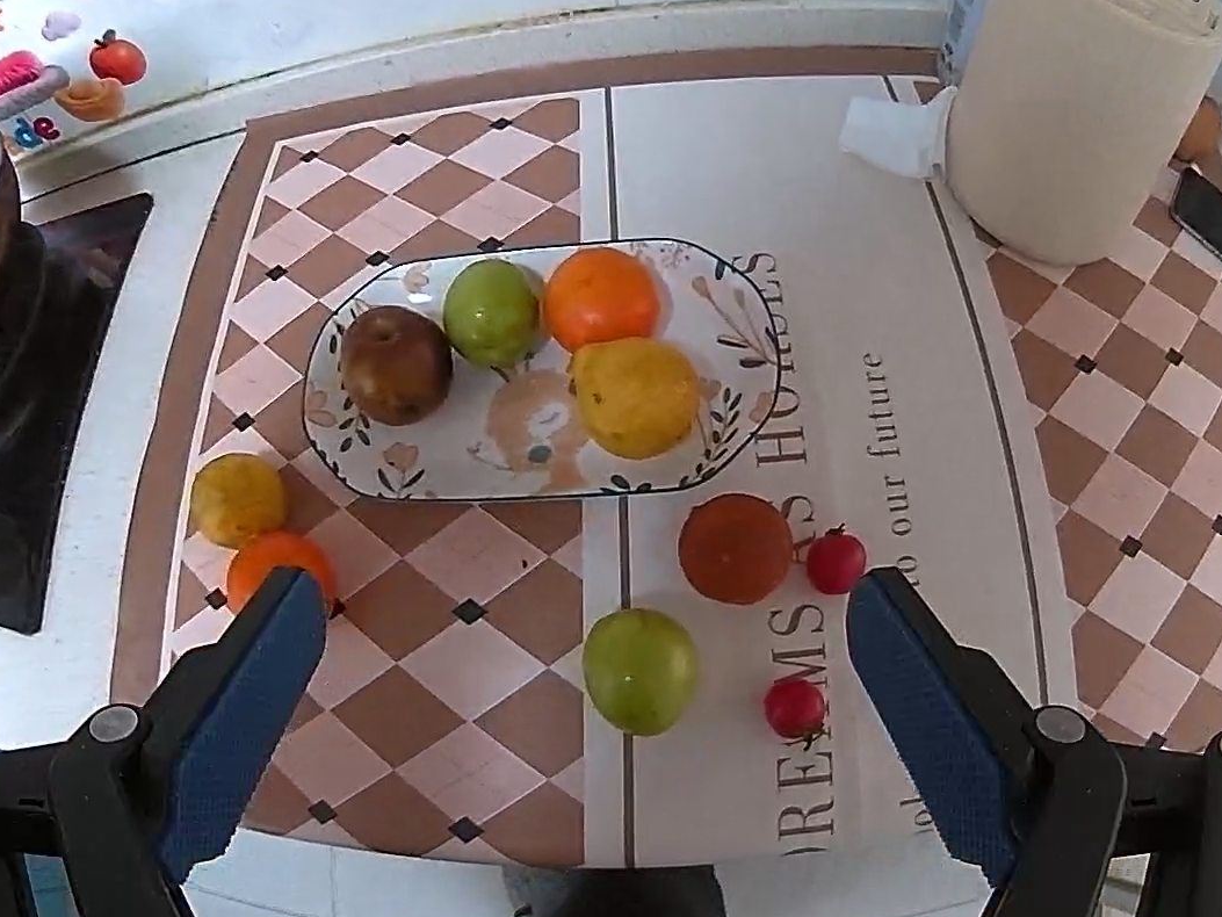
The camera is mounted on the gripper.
If you faced the camera, which of your ears, left or right, would be farther from the brown pear?
Answer: left
Bucketing x into two bins where bin 0 is the right half, which does the brown pear fall in, column 0 or column 1?
Answer: column 1
